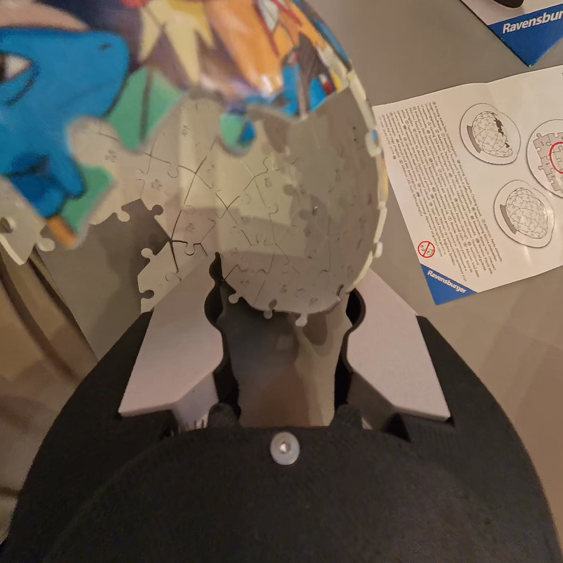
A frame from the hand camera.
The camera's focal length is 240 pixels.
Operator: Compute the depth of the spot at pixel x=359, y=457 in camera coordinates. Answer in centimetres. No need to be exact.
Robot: 5 centimetres.
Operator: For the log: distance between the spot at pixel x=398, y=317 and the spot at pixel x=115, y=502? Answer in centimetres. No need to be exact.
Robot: 9 centimetres.
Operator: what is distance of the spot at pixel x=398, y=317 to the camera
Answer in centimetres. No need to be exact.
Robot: 9 centimetres.
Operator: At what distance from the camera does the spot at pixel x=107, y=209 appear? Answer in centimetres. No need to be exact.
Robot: 14 centimetres.
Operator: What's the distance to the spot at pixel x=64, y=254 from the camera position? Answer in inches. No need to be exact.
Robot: 6 inches.
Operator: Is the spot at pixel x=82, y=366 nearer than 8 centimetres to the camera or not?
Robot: No.
